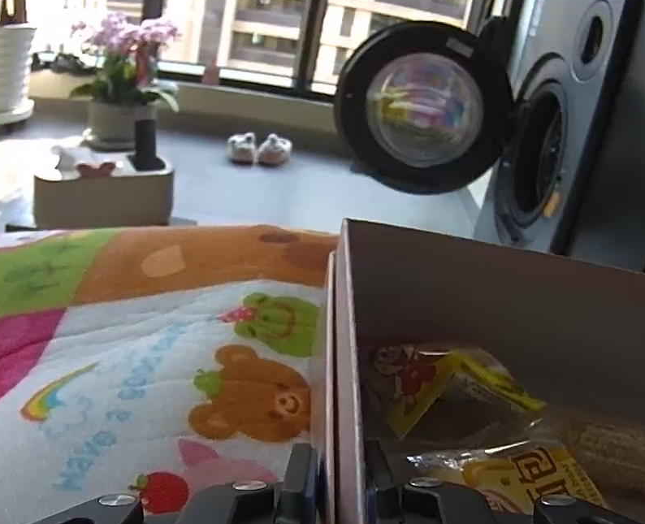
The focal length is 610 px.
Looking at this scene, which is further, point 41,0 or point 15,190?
point 41,0

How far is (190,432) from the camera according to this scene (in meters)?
0.210

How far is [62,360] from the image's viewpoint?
29.0cm

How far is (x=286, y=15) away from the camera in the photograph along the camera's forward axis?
7.853ft

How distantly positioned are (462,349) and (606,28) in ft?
3.654

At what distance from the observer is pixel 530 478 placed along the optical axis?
16.1 cm

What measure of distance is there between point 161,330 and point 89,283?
86 mm

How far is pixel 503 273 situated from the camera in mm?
247

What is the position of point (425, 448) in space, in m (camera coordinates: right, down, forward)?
(0.034, 0.061, 0.190)

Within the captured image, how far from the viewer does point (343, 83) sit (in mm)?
1658

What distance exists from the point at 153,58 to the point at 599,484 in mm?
2243

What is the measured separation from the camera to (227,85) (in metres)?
2.473

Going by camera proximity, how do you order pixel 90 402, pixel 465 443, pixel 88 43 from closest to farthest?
1. pixel 465 443
2. pixel 90 402
3. pixel 88 43

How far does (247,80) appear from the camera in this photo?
2509 mm

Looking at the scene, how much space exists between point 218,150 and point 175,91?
288mm

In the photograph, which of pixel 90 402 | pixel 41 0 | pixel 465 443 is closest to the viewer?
pixel 465 443

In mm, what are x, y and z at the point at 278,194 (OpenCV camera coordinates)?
(-142, -217, 1947)

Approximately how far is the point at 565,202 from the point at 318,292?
3.346 feet

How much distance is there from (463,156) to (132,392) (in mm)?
1582

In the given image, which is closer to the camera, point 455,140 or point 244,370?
point 244,370

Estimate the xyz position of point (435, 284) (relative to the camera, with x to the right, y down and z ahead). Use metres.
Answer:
(0.046, 0.009, 0.248)

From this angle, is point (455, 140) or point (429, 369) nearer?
point (429, 369)

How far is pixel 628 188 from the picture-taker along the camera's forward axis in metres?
0.973
